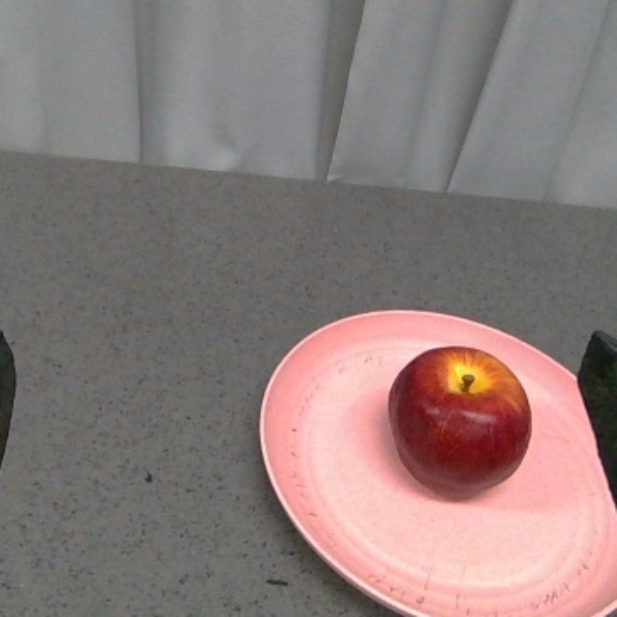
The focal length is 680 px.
the plate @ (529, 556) horizontal offset from tool tip: right: 156 millimeters
Up/down to aim the fingers at the apple (camera frame): down
Wrist camera up/down from the tool axis toward the plate: down
lateral correction for the apple: right: 115 millimeters
